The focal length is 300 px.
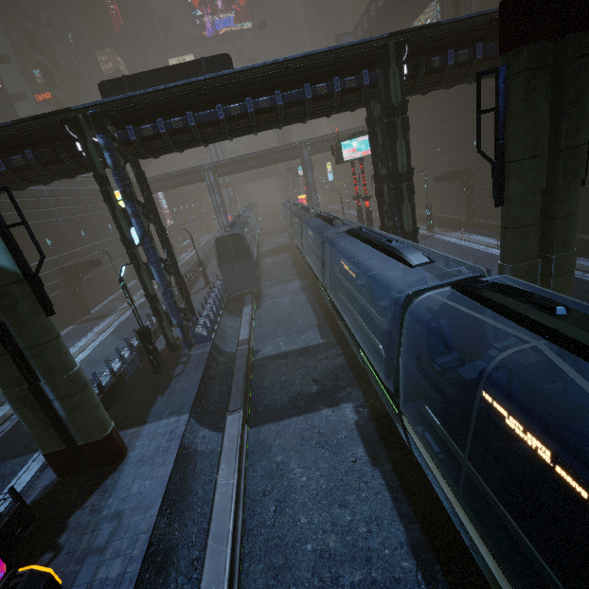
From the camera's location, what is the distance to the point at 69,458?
32.4 feet

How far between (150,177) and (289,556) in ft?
148

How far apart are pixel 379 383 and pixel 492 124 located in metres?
27.2

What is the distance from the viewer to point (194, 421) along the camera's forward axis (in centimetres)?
1183

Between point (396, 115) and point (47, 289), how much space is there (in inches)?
1142

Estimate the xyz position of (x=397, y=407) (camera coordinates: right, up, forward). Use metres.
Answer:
(2.59, -2.85, 7.63)

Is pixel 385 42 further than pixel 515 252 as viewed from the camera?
Yes

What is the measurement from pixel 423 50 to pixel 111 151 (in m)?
14.6

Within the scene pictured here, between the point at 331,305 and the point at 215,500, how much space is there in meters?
9.62

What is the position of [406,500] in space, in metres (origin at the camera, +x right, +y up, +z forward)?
(3.02, -5.55, 8.15)

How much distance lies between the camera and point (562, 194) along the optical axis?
8.45 meters

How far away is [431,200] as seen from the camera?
1471 inches

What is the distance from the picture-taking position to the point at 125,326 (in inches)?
927

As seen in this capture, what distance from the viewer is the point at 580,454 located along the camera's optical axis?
13.8ft

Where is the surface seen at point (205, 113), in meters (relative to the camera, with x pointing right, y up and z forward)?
(-3.93, 8.05, 13.47)

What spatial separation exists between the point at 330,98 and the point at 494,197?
372 inches

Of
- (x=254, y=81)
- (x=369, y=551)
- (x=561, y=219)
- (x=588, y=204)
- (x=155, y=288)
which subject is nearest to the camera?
(x=369, y=551)

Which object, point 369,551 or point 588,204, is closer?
point 369,551

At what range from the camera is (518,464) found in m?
5.90

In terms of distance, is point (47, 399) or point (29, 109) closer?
point (47, 399)

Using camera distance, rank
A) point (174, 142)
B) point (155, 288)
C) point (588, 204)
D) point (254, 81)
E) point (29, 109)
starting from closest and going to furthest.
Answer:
point (254, 81) → point (174, 142) → point (588, 204) → point (155, 288) → point (29, 109)

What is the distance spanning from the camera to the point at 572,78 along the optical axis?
744 centimetres

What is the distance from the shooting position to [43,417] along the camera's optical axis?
9.31 meters
